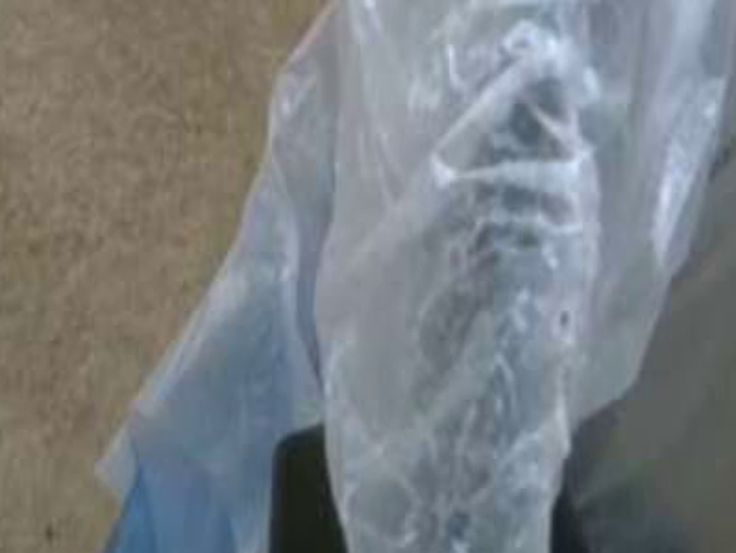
* **nearer the camera, the spot at pixel (215, 119) or the spot at pixel (526, 222):** the spot at pixel (526, 222)
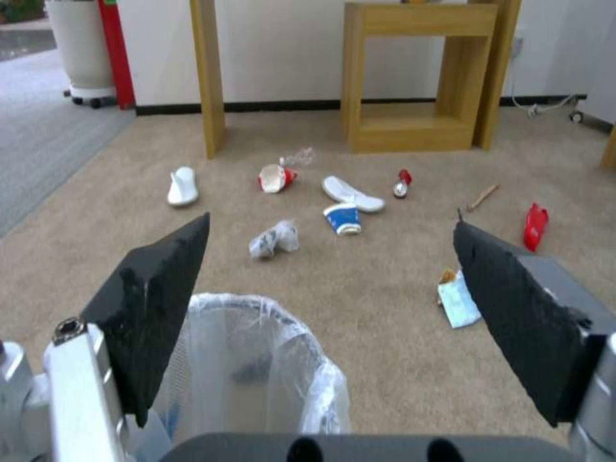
* **nearer the camera, the spot at pixel (237, 314) or the spot at pixel (425, 220):** the spot at pixel (237, 314)
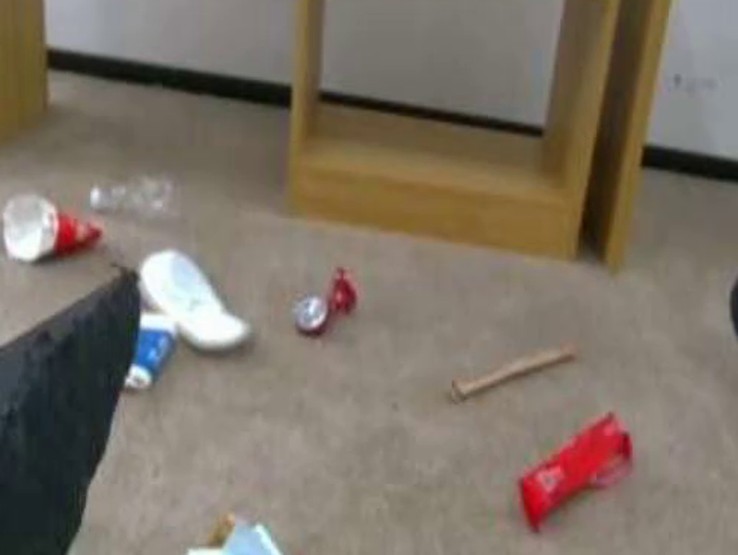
* **nearer the camera, the spot at pixel (83, 248) or the spot at pixel (116, 178):** the spot at pixel (83, 248)
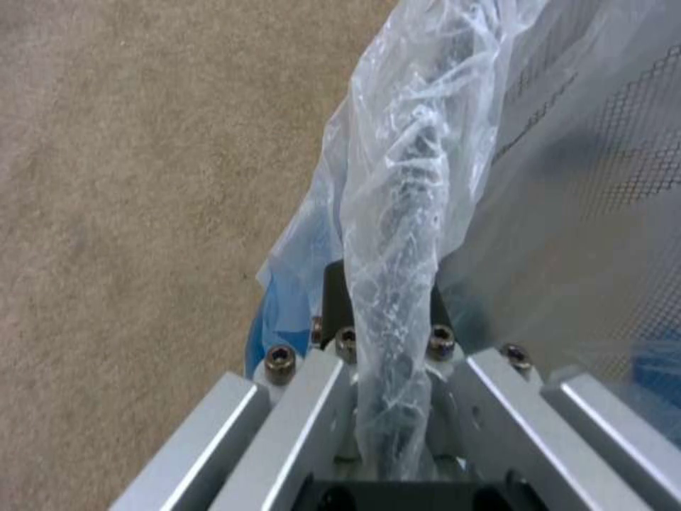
* **nearer the camera, the spot at pixel (21, 295) or the spot at pixel (586, 420):** the spot at pixel (586, 420)
